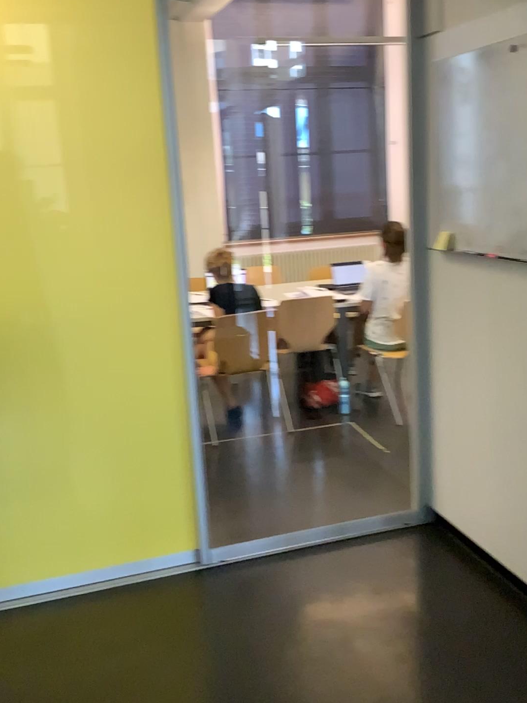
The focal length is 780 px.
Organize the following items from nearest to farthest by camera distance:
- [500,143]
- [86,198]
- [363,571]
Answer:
[500,143] → [86,198] → [363,571]

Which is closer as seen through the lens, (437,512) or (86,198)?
(86,198)

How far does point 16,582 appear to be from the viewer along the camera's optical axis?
3.27 m

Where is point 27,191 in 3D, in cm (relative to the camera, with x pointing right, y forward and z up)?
(-88, 296, 60)

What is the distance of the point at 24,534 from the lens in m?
3.24

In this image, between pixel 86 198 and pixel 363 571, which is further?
pixel 363 571

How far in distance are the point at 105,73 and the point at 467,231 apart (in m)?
1.50

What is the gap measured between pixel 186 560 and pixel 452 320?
1510 millimetres

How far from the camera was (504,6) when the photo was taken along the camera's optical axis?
2.60 m

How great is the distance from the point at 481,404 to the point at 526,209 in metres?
0.84

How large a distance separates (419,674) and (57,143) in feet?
7.45

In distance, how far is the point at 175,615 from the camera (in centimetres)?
303

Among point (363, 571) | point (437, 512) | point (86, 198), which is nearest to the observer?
point (86, 198)

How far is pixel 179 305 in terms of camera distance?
10.6 feet

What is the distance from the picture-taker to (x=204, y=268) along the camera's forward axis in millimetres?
4727

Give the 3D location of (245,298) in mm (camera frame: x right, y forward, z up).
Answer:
(-108, 4801, 328)

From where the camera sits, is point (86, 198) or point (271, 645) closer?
point (271, 645)

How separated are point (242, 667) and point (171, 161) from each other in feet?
6.11

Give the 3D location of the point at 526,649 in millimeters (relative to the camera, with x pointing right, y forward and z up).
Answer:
(895, 2672, -1012)

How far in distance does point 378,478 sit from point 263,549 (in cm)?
100

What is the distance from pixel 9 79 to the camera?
2865 millimetres

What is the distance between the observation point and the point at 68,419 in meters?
3.19

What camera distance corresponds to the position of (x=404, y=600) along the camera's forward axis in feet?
9.87
